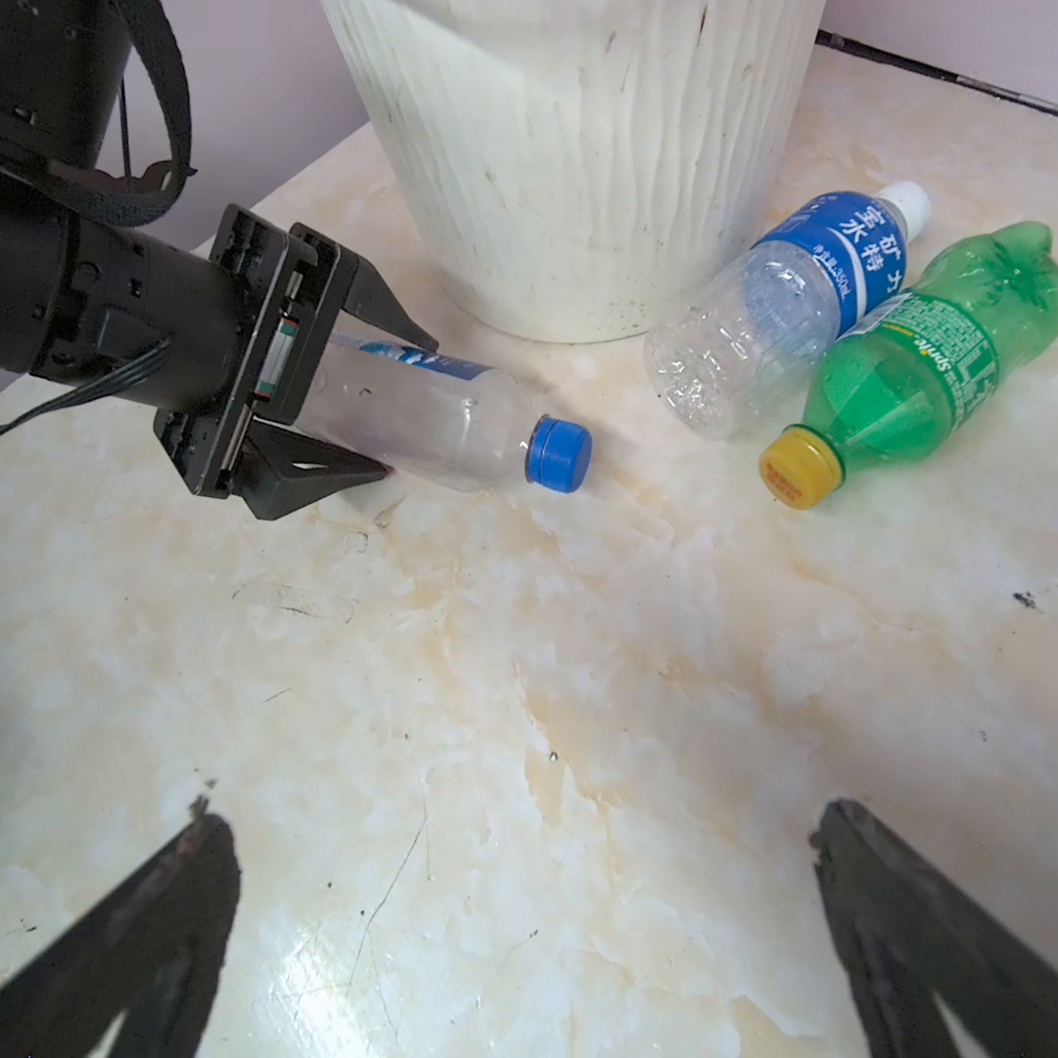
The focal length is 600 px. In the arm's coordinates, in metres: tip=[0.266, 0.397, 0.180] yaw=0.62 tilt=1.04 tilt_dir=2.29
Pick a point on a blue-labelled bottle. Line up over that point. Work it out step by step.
Blue-labelled bottle: pixel (787, 301)
Going straight down, the gripper lands at: (590, 873)
Offset right in the image ≈ 0.105 m
Offset up in the image ≈ 0.203 m
Image right, in the arm's axes = (cos(yaw), sin(yaw)) = (cos(0.62), sin(0.62)) = (0.814, 0.581)
Image up, in the arm's axes = (-sin(yaw), cos(yaw)) = (-0.581, 0.814)
Move = offset right * image right + offset up * image up = 0.105 * (0.814, 0.581) + 0.203 * (-0.581, 0.814) = (-0.032, 0.226) m
New position = tip + move = (0.266, 0.397) + (-0.032, 0.226) = (0.234, 0.623) m
Distance to move = sqrt((-0.032)^2 + 0.226^2) = 0.228 m
Lined up to begin with (within 0.02 m)? 0.228 >= 0.02, so no
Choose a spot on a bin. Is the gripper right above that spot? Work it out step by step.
Bin: pixel (574, 174)
Going straight down, the gripper lands at: (590, 873)
Offset right in the image ≈ 0.016 m (measured parallel to the ground, though from here the point appears left of the landing spot)
Offset up in the image ≈ 0.236 m
Image right, in the arm's axes = (cos(yaw), sin(yaw)) = (cos(0.62), sin(0.62)) = (0.814, 0.581)
Image up, in the arm's axes = (-sin(yaw), cos(yaw)) = (-0.581, 0.814)
Move = offset right * image right + offset up * image up = 0.016 * (0.814, 0.581) + 0.236 * (-0.581, 0.814) = (-0.124, 0.201) m
New position = tip + move = (0.266, 0.397) + (-0.124, 0.201) = (0.142, 0.598) m
Distance to move = sqrt((-0.124)^2 + 0.201^2) = 0.236 m
Lined up (within 0.02 m)? 0.236 >= 0.02, so no
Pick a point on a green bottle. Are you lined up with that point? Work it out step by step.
Green bottle: pixel (925, 358)
Going straight down, the gripper lands at: (590, 873)
Offset right in the image ≈ 0.151 m
Offset up in the image ≈ 0.165 m
Image right, in the arm's axes = (cos(yaw), sin(yaw)) = (cos(0.62), sin(0.62)) = (0.814, 0.581)
Image up, in the arm's axes = (-sin(yaw), cos(yaw)) = (-0.581, 0.814)
Move = offset right * image right + offset up * image up = 0.151 * (0.814, 0.581) + 0.165 * (-0.581, 0.814) = (0.027, 0.222) m
New position = tip + move = (0.266, 0.397) + (0.027, 0.222) = (0.293, 0.619) m
Distance to move = sqrt(0.027^2 + 0.222^2) = 0.224 m
Lined up (within 0.02 m)? 0.224 >= 0.02, so no
